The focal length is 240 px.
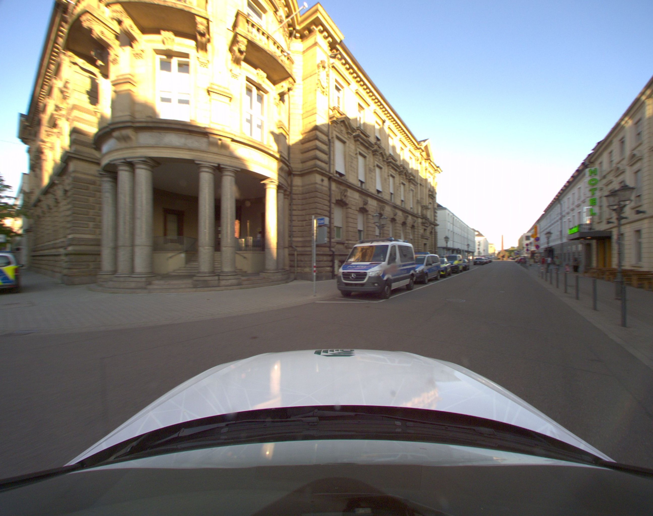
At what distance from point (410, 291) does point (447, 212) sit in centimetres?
4502

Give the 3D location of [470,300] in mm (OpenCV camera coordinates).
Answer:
(4981, 1546, 8727)

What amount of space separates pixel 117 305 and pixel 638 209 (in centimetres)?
2757

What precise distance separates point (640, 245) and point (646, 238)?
84.0 inches

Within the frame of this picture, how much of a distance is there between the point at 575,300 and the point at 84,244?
79.9ft

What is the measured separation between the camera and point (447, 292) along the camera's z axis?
424 inches

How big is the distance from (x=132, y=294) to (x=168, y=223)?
9.96 meters

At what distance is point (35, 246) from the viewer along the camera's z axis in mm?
29393

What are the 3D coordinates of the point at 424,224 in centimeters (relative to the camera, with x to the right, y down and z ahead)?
(1354, -463, 3546)

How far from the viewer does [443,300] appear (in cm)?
848

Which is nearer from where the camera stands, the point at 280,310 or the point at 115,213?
the point at 280,310

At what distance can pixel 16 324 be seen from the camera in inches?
246

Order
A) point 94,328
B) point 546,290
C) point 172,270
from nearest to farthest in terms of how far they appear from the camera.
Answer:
point 94,328 < point 546,290 < point 172,270

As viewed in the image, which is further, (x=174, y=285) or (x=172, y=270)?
(x=172, y=270)

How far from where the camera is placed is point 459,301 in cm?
842

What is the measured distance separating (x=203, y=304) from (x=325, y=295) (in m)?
4.62

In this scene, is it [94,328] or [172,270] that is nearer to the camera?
[94,328]

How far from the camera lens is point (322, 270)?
16.4m

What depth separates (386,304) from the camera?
8.06 m

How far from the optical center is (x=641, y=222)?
51.2 ft

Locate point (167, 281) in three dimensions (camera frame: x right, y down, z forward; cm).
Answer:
(-745, 113, 1115)

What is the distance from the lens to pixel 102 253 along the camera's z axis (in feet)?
48.8

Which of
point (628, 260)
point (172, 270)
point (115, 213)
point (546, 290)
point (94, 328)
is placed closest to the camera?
point (94, 328)
